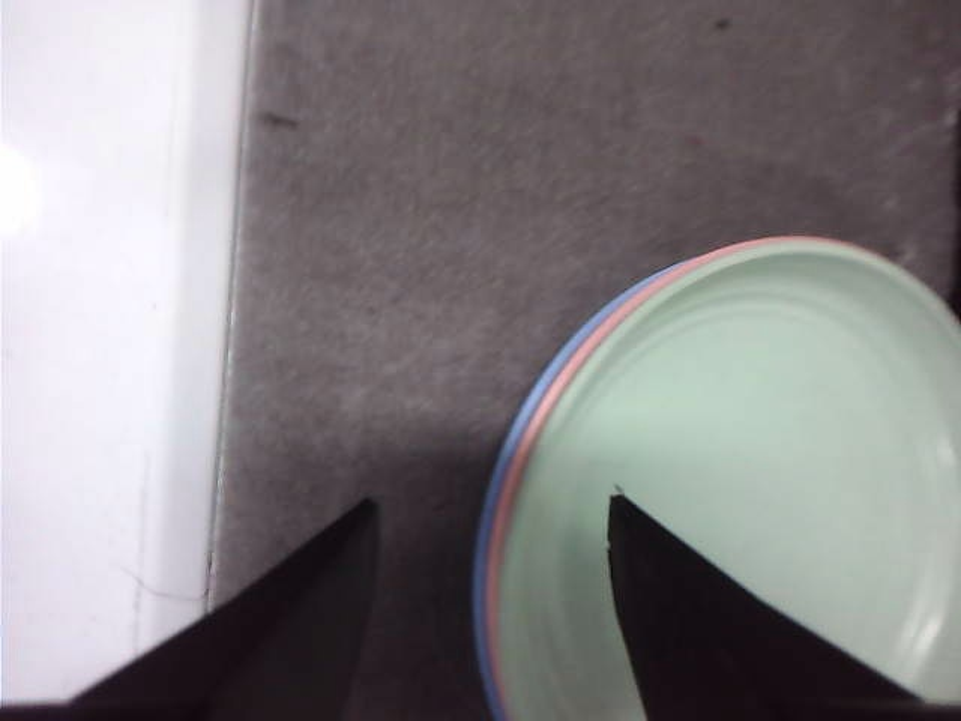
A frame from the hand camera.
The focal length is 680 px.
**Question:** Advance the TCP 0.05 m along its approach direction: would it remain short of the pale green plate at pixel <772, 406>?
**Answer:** yes

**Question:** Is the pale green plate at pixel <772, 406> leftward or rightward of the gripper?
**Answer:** right

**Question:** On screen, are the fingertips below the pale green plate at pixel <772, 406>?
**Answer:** yes

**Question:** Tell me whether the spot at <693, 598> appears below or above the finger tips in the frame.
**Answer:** below

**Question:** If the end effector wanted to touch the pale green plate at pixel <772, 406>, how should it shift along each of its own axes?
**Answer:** 0.097 m right / 0.029 m down / 0.111 m forward

